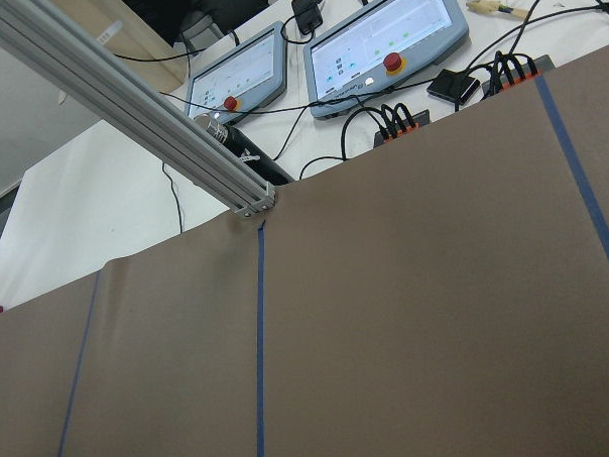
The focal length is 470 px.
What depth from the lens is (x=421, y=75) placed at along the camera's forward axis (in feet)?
2.54

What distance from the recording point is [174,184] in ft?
3.53

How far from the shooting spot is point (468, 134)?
0.55 m

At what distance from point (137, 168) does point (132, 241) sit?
0.23m

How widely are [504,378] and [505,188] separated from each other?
0.650 ft

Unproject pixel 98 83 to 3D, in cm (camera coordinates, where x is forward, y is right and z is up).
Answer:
(48.6, -21.6, 15.2)

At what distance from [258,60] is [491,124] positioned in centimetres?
65.2

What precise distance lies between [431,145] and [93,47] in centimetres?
39.3

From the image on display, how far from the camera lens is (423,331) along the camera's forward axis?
0.48 meters

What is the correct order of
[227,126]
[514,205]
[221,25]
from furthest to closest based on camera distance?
[221,25]
[227,126]
[514,205]

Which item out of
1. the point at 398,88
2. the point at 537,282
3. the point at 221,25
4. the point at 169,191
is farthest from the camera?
the point at 221,25

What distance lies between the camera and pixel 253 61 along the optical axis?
3.471 ft

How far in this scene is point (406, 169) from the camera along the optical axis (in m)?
0.58

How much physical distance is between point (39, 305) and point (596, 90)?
102.9cm

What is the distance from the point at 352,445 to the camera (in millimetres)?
471

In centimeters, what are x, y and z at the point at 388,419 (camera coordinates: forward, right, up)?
(46.2, 8.3, -18.9)

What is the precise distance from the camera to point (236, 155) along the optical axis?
0.69m

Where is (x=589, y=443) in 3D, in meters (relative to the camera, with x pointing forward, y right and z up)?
(0.366, 0.224, -0.169)

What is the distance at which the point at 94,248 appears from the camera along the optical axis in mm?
1153

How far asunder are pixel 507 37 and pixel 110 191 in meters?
1.00

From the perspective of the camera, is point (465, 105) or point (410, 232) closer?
point (410, 232)

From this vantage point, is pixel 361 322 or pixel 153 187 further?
pixel 153 187

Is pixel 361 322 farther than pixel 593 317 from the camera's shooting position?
Yes
